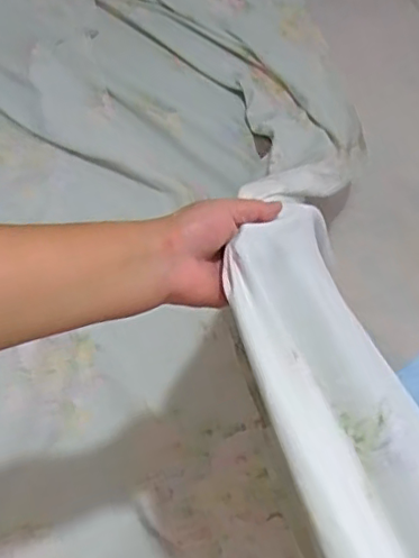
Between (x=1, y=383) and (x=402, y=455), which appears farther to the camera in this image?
(x=1, y=383)

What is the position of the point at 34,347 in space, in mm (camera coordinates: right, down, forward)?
(-253, 97, 968)

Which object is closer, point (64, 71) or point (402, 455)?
point (402, 455)

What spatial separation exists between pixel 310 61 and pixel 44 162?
593 millimetres

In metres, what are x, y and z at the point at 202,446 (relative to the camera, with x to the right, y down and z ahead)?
(-0.012, 0.223, 0.952)

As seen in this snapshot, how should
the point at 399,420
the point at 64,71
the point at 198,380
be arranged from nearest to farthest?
1. the point at 399,420
2. the point at 198,380
3. the point at 64,71

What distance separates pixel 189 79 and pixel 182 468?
72.0 cm

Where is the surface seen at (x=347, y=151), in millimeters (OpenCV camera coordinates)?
(253, -237, 1224)

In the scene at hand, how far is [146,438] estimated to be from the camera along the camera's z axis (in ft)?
3.136

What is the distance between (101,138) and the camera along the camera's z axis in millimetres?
1220

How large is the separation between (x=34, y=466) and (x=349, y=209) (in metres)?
0.670

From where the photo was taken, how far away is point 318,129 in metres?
1.250

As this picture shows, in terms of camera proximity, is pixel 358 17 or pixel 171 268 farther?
pixel 358 17

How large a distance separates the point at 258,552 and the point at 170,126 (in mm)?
738

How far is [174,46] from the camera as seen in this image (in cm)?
131.3

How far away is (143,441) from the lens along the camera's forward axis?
3.119 feet

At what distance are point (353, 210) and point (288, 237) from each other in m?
0.705

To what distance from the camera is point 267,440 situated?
36.14 inches

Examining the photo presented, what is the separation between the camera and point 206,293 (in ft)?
1.652

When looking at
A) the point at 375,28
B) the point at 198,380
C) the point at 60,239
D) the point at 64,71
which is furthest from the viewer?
the point at 375,28

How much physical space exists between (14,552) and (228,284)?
55.4cm

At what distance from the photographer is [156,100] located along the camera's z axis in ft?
4.028

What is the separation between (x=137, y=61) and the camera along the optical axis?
49.57 inches
